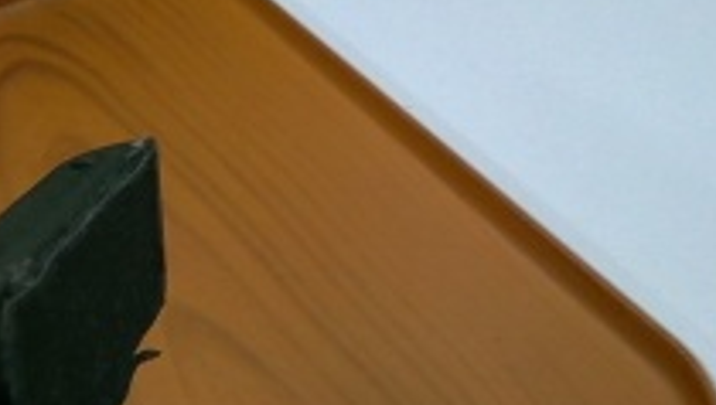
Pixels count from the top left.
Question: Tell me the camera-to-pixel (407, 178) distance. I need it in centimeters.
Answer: around 29.4 cm

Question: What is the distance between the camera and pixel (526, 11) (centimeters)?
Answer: around 36.7 cm

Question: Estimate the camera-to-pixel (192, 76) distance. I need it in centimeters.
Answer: around 34.3 cm

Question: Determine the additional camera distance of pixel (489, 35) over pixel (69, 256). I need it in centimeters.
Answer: around 28.6 cm

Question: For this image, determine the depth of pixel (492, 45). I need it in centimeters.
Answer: around 35.1 cm

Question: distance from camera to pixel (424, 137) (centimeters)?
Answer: around 29.6 cm

